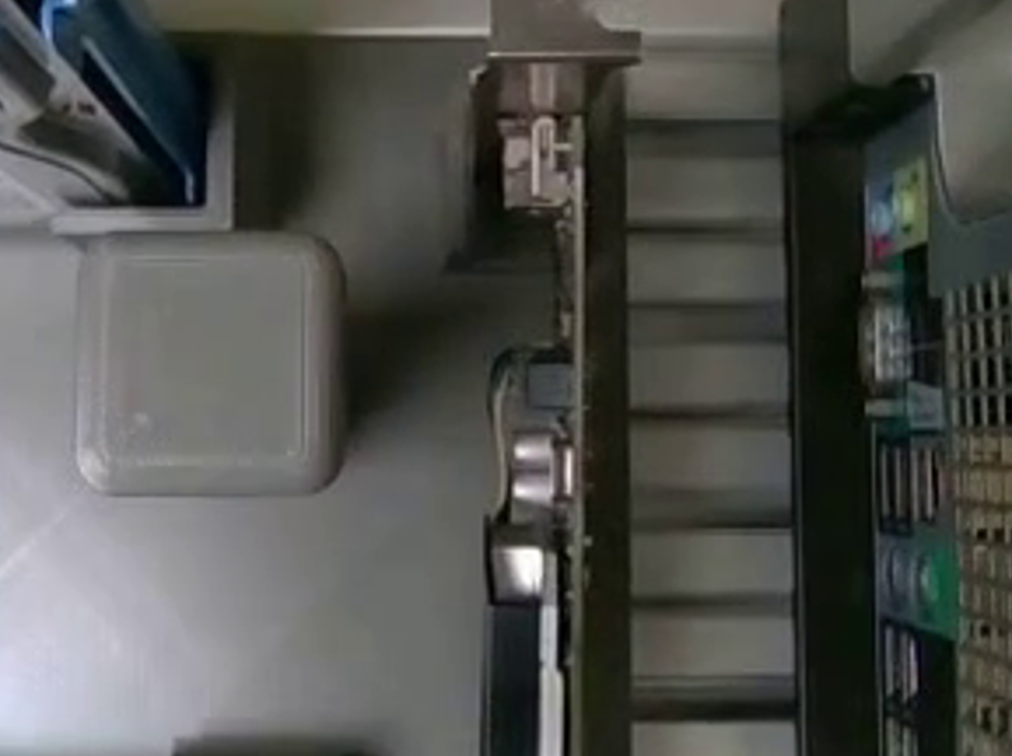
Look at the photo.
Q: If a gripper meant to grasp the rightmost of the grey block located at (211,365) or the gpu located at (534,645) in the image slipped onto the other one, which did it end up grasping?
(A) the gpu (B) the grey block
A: (B)
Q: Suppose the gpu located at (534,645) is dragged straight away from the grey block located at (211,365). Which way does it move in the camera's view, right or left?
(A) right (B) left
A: (A)
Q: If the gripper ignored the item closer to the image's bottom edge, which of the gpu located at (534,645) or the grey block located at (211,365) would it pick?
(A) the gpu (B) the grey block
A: (B)
